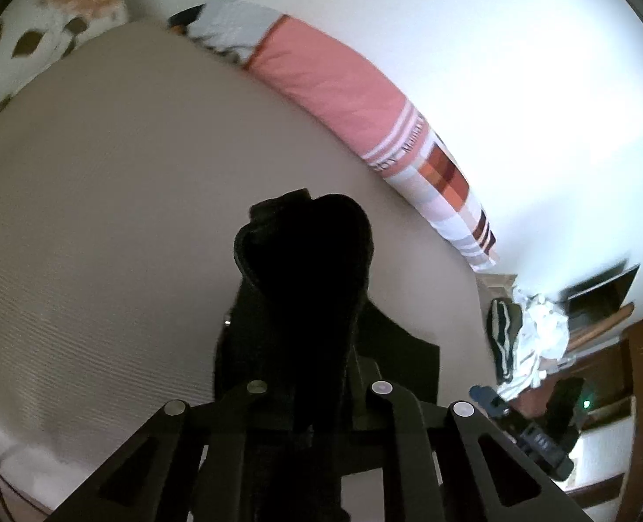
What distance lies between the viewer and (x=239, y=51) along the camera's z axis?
345mm

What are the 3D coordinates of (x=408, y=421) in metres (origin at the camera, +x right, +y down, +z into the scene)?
(0.025, 0.046, 0.064)

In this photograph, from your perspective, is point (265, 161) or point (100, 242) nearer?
point (100, 242)

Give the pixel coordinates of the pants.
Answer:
(304, 275)

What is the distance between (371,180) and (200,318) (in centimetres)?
43.5

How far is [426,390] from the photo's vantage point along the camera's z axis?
15.07 inches

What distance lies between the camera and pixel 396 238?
1.677 ft

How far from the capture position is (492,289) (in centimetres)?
101.2

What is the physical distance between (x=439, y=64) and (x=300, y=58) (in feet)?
0.925

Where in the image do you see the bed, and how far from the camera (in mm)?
(149, 187), 215 mm

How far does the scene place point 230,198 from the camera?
0.914 ft

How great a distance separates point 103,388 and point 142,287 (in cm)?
9.0

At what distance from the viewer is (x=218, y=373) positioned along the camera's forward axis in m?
0.201

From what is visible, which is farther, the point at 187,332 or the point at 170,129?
the point at 170,129

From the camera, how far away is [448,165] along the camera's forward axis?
524 mm

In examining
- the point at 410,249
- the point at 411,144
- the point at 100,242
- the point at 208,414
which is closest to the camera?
the point at 208,414

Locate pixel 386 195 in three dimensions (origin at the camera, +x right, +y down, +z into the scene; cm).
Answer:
(13.8, -13.9, 55.1)

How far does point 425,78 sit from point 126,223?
572 mm

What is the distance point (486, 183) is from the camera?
0.634 meters
